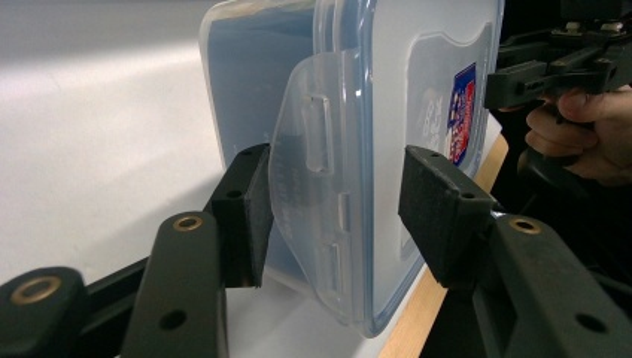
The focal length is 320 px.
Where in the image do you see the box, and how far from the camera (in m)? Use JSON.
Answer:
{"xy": [358, 112], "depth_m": 0.093}

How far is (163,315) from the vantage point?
0.170 feet

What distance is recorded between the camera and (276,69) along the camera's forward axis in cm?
11.2

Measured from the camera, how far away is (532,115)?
0.284m

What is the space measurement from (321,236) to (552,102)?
0.850ft

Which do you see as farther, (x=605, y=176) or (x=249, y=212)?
(x=605, y=176)

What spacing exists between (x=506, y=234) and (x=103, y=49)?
0.210 meters

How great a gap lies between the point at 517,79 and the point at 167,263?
226mm

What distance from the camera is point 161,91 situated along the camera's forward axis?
0.605 ft

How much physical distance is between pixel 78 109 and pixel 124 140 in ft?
0.082

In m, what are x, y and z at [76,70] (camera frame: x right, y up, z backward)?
(-0.122, 0.055, -0.163)

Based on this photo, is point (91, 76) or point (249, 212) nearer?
point (249, 212)

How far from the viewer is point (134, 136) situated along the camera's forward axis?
16.1 cm

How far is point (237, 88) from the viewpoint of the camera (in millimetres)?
130

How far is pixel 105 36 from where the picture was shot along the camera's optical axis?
183 millimetres

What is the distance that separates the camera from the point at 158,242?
0.227 feet

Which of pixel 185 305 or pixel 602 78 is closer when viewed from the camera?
pixel 185 305

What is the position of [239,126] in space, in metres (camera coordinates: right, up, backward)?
(-0.033, 0.023, -0.140)
